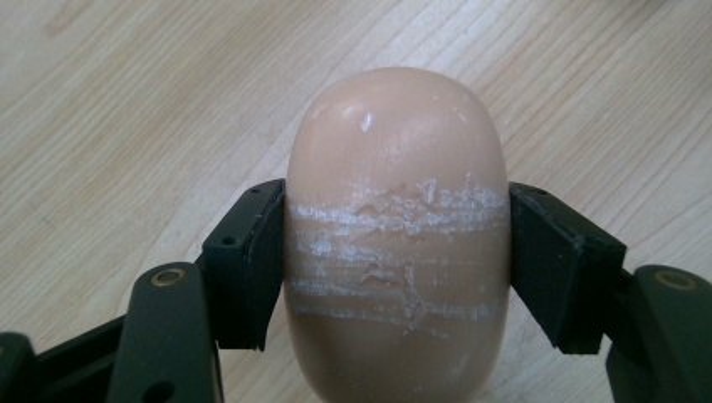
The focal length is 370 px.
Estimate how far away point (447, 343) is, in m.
0.076
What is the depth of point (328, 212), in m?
0.077
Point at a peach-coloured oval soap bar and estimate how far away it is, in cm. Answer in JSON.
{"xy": [397, 222], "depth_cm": 7.4}
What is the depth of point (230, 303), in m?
0.069
